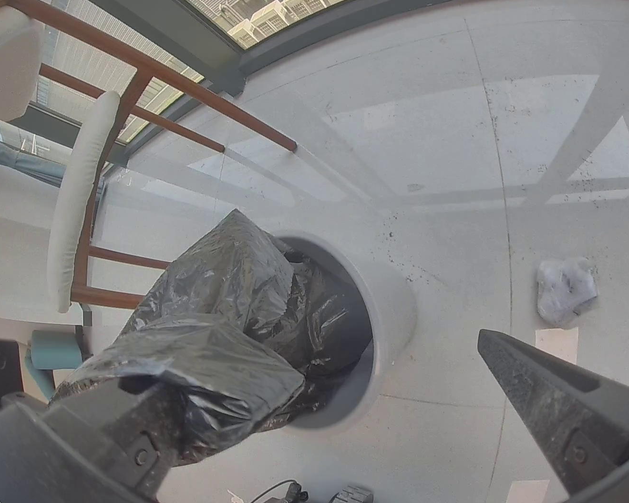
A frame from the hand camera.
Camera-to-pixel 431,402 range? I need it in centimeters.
37.9
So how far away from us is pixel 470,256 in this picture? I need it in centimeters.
36.1
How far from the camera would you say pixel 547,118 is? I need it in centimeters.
27.8
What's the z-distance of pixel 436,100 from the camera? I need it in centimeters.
40.5
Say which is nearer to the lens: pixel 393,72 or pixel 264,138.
pixel 393,72
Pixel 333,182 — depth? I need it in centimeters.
53.2
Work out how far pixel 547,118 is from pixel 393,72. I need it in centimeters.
35.8
